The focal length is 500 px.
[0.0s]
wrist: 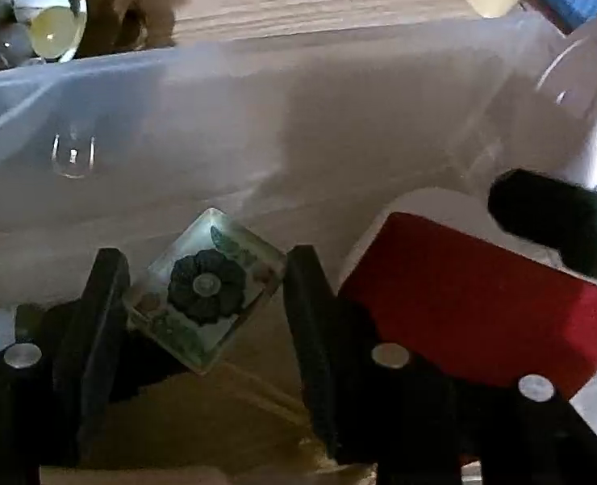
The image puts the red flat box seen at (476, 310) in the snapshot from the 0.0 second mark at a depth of ten centimetres.
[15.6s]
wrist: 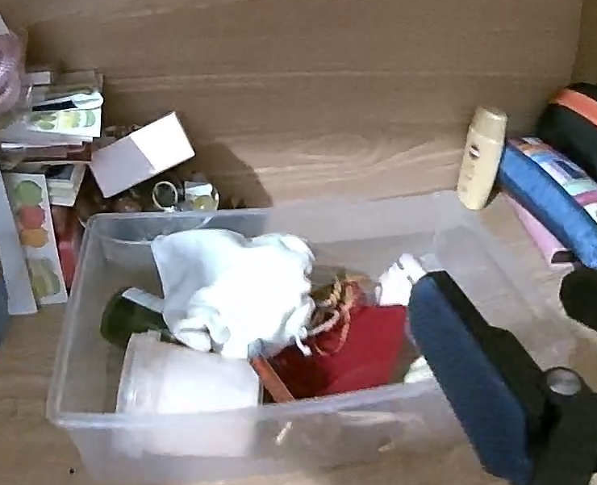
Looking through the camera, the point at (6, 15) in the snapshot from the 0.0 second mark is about twelve centimetres away.
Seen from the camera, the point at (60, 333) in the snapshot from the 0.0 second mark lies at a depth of eight centimetres.
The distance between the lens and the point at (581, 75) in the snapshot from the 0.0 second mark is eleven centimetres.
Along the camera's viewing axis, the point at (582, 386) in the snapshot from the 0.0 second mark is ten centimetres out.
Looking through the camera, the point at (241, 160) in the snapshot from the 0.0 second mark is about sixteen centimetres away.
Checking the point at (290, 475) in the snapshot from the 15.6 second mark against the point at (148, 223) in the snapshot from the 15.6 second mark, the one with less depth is the point at (290, 475) in the snapshot from the 15.6 second mark.
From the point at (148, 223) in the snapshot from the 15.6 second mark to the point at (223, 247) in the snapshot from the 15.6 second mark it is seven centimetres.
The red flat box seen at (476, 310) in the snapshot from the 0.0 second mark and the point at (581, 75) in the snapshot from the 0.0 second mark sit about six centimetres from each other.
